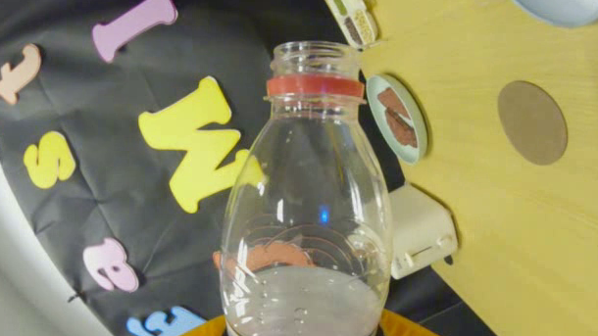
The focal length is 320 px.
Q: Check the photo: how much farther is the point at <243, 148> than the point at <492, 255>, in meters? Digits only.
A: 0.416
Q: distance from camera to the coaster @ <531, 121>, in meters? Digits only.
A: 0.258
Q: Estimate how far from the lens the point at <316, 24> is. In meters, please. Digits only.
A: 0.766
Q: does the point at <300, 19> sit further than 1.3 m away from the lens
Yes or no?
A: no
Q: Give the depth of the point at <375, 254> relative to the camera. In meters, please. Digits only.
A: 0.100
Q: I'm trying to figure out how much farther back the point at <103, 156> is than the point at <258, 224>. Any idea, in meters? Digits only.
A: 0.828
Q: Any idea how far the point at <375, 254> is from the coaster @ <531, 121>, in meters? Digits only.
A: 0.276
